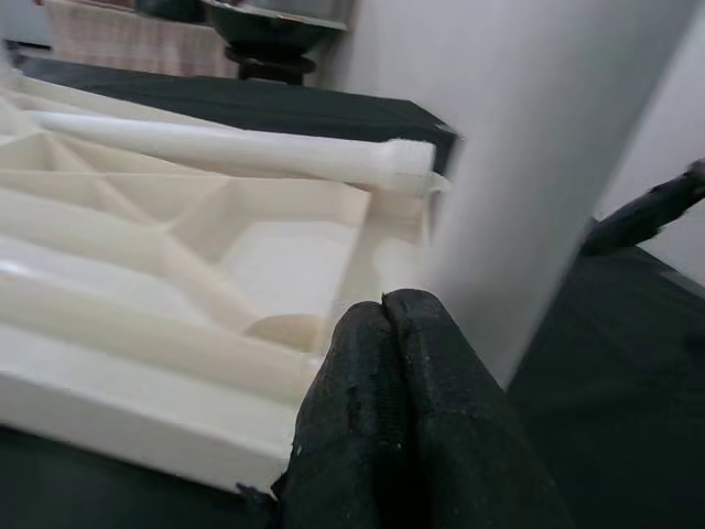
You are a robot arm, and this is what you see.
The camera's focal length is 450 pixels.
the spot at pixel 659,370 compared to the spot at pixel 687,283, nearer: the spot at pixel 659,370
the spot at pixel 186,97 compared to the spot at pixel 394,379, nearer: the spot at pixel 394,379
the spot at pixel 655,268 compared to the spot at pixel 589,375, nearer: the spot at pixel 589,375
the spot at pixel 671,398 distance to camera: 30.7 cm
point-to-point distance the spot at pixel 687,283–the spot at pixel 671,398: 24.6 cm
